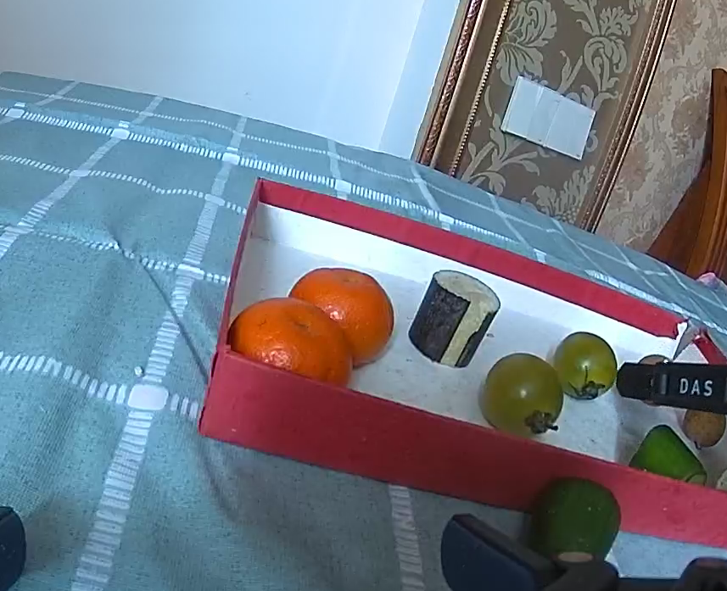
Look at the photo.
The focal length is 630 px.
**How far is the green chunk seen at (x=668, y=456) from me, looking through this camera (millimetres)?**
239 mm

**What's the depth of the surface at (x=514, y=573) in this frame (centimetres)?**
10.3 cm

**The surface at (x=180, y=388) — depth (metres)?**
0.211 m

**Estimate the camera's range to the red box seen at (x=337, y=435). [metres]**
0.194 m

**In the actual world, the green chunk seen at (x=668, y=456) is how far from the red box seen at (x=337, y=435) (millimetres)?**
147 mm

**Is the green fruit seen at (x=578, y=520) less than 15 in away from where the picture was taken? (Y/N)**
Y

